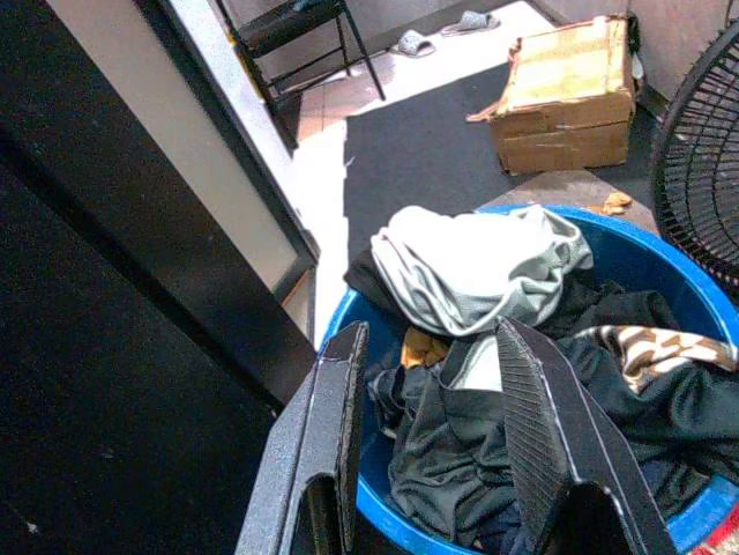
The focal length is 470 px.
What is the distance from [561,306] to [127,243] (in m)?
0.346

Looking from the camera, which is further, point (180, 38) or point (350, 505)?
point (180, 38)

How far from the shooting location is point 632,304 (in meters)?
0.371

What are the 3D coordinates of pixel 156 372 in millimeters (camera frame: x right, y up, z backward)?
(-106, -46, -230)

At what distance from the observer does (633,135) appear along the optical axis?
44.13 inches

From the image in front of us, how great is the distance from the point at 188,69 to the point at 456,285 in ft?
2.612

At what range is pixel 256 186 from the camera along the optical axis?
105.9cm

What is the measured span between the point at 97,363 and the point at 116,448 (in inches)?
1.42

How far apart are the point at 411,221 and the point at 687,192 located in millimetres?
271

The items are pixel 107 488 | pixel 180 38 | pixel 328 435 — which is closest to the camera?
pixel 328 435

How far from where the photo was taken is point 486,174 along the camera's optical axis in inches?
47.73

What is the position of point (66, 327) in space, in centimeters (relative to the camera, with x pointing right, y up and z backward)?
(-12.4, -2.0, -18.9)

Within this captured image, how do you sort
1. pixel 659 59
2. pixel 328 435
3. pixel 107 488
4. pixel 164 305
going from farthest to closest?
pixel 659 59, pixel 164 305, pixel 107 488, pixel 328 435

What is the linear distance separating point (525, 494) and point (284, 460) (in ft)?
0.149

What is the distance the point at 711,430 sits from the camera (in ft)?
0.804

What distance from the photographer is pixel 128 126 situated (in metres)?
0.291

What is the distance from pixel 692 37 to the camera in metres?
0.944

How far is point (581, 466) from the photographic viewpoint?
0.220 feet

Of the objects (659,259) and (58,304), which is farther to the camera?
(659,259)

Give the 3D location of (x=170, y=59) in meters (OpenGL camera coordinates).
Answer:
(-0.382, 0.413, -0.879)

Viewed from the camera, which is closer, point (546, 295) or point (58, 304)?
point (58, 304)

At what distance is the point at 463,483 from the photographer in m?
0.339

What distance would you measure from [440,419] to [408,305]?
0.098 metres
